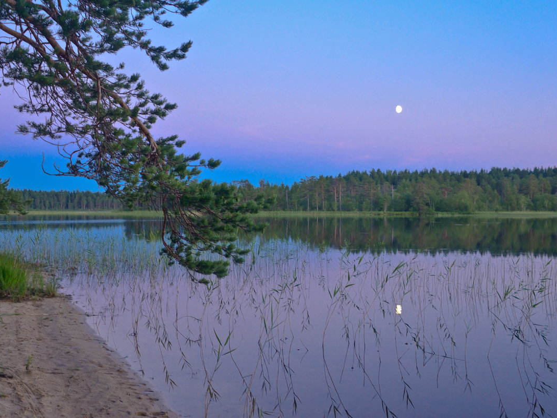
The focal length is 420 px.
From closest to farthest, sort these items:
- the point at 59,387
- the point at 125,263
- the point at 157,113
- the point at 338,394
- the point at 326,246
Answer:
1. the point at 59,387
2. the point at 338,394
3. the point at 157,113
4. the point at 125,263
5. the point at 326,246

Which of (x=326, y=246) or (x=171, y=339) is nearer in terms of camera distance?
(x=171, y=339)

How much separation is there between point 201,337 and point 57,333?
2.18 metres

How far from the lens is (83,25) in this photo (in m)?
4.98

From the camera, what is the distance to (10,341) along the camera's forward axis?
18.1 ft

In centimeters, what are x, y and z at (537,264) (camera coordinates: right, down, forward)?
(870, 187, 1422)

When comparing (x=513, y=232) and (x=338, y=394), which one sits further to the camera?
(x=513, y=232)

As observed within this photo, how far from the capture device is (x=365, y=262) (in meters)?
14.9

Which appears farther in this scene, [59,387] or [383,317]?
[383,317]

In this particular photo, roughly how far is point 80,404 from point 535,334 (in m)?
7.14

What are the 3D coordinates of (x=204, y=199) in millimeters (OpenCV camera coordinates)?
(-943, -125, 5360)

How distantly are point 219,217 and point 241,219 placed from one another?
341 millimetres

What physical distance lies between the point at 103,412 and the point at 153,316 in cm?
448

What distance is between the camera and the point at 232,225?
5.87m

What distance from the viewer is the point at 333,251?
61.8 ft

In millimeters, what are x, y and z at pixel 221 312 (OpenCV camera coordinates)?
(-1169, 2123, 8644)

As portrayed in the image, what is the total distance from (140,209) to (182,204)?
4.89 feet

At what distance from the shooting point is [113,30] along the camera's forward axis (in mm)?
5644

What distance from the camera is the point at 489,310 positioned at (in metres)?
8.84

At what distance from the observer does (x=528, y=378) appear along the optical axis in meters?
5.59

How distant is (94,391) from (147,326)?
10.9 feet

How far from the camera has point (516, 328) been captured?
25.0 feet

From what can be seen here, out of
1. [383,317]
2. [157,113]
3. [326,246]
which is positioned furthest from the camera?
[326,246]
